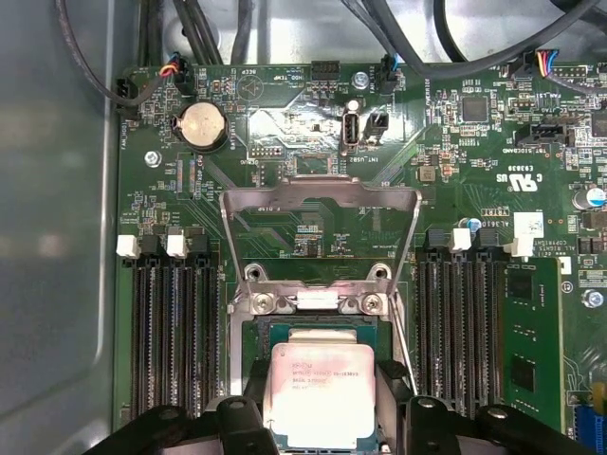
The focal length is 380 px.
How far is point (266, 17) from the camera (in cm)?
19.0
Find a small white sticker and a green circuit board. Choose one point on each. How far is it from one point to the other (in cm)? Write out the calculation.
Small white sticker: pixel (527, 222), depth ≈ 16.6 cm
Green circuit board: pixel (460, 142), depth ≈ 16.9 cm
Gap across the image ≈ 4.6 cm
Depth gap = 16.9 - 16.6 = 0.3 cm
Straight-line distance = sqrt(gap across the image^2 + depth gap^2) = sqrt(4.6^2 + 0.3^2) = 4.6 cm
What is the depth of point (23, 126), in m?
0.12
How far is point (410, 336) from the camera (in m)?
0.16
